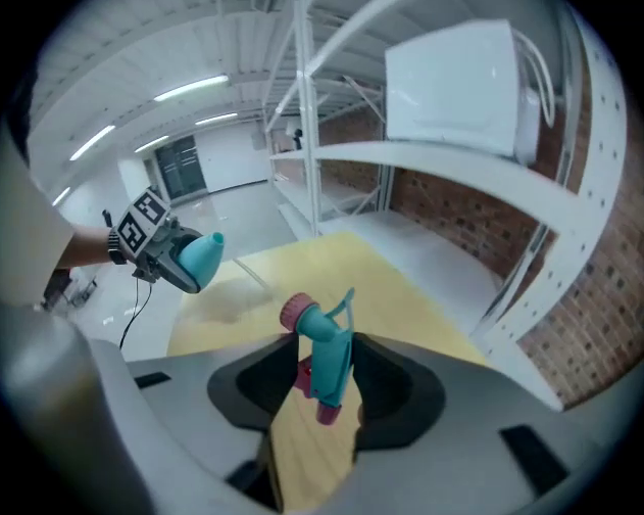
The distance from the camera to the surface at column 444, row 236 is 813 mm.
When the surface at column 274, row 273 and the surface at column 360, row 290 are compared by distance to the camera, the closer is the surface at column 360, row 290.
The picture puts the surface at column 395, row 180 at a depth of 1047 mm.
The distance separating the surface at column 274, row 273 and the surface at column 414, row 305 is roughly 370 mm.
Measured in 3D, the distance from the surface at column 446, row 151 to the surface at column 395, row 180 is 1004 mm.
The distance from the camera to the surface at column 414, row 305 comes out to 308 mm.
The surface at column 217, row 252 sits 230 mm from the camera.
